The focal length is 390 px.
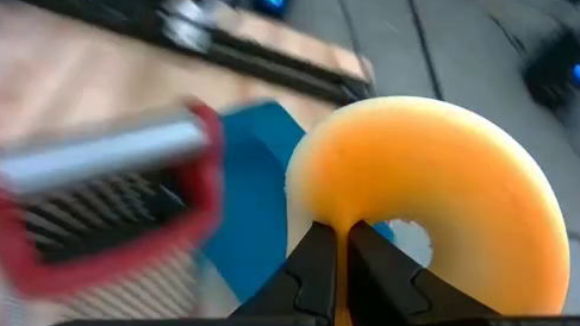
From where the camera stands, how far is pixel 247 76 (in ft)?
2.138

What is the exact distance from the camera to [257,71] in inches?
25.68

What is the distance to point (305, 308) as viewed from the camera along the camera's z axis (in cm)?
6.1

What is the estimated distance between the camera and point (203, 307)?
0.401m

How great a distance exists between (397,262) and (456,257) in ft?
0.119

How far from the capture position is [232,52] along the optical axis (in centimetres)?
65.1

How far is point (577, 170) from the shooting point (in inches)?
103.74

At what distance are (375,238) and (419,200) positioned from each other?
0.84 inches

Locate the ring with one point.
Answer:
(455, 202)

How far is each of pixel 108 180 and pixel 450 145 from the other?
0.513ft

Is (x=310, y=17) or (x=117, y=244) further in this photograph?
(x=310, y=17)

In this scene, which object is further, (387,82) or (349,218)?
(387,82)

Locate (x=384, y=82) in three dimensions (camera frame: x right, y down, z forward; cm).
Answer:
(60.3, -51.2, 246.3)

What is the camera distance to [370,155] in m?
0.101

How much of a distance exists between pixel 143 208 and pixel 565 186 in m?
2.948

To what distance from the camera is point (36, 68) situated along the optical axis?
0.518 metres

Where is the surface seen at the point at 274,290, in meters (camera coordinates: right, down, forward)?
(-0.003, 0.022, 0.066)

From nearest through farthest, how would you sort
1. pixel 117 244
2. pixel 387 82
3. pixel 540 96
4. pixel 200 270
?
pixel 117 244 → pixel 200 270 → pixel 387 82 → pixel 540 96
